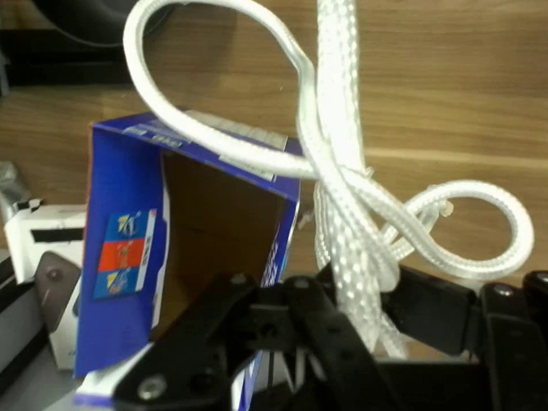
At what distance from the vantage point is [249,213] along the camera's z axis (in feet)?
1.86

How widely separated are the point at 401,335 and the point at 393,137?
1.419 feet

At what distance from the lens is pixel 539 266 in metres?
0.58

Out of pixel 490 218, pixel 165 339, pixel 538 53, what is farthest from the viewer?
pixel 490 218

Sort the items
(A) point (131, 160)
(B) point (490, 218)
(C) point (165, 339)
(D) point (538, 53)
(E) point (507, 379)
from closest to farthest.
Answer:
(E) point (507, 379)
(C) point (165, 339)
(A) point (131, 160)
(D) point (538, 53)
(B) point (490, 218)

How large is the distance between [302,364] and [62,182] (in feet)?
1.81

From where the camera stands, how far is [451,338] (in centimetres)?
9.4

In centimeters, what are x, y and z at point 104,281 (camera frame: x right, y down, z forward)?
(-15.0, 6.7, 37.2)

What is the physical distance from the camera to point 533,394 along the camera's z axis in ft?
0.24

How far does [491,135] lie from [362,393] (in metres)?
0.53

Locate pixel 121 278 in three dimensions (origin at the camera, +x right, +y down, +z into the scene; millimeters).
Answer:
(-141, 67, 388)

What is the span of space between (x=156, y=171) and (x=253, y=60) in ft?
0.66

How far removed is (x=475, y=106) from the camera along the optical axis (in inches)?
20.21

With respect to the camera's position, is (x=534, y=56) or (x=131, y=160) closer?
(x=131, y=160)

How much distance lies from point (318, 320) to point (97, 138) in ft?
0.91

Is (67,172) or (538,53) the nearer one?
(538,53)

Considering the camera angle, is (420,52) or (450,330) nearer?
(450,330)

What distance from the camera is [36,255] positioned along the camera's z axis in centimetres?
53.9

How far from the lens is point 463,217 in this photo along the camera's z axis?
56.1cm

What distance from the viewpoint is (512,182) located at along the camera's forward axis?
544mm

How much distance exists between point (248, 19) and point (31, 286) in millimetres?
439

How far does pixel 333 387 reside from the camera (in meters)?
0.08

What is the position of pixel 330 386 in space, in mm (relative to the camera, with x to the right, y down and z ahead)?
(11, 35, 80)
